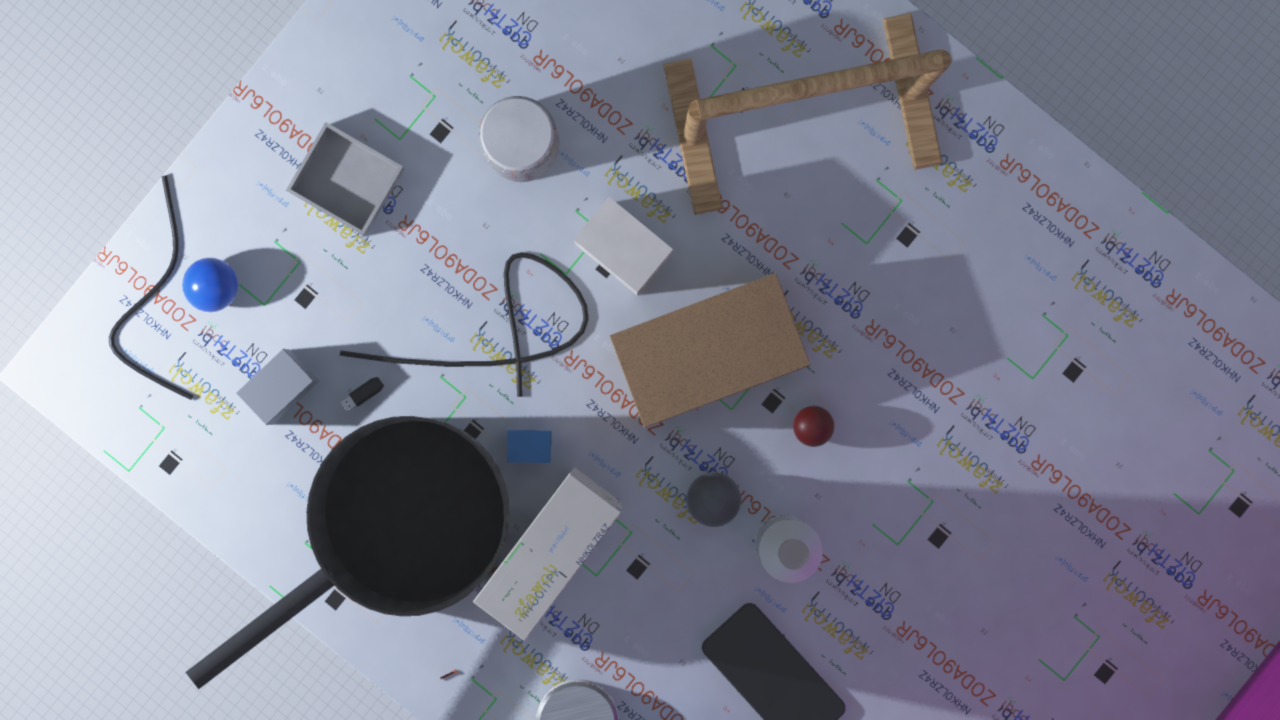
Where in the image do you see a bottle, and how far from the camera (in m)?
(788, 548), 2.597 m

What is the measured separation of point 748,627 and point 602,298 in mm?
373

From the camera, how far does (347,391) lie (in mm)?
2762

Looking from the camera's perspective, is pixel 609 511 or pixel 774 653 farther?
pixel 774 653

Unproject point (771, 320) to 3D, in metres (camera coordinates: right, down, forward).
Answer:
(0.133, -0.040, 2.695)

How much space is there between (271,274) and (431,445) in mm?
244

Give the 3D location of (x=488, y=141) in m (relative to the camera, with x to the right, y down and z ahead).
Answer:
(-0.151, -0.217, 2.642)

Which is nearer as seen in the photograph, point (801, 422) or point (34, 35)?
point (801, 422)

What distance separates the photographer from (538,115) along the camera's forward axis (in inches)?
104.02

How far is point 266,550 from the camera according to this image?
108.66 inches

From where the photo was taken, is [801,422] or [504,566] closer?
[504,566]

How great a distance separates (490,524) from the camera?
2.757 meters

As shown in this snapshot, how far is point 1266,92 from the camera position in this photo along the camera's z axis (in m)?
3.507

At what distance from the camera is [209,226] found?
276.5 cm

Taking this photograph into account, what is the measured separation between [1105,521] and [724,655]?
1.377 feet

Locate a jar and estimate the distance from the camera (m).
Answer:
(519,138), 2.642 m

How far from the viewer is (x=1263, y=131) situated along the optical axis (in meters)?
3.507

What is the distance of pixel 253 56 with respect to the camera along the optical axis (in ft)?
11.502

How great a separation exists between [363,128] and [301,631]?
0.956 metres
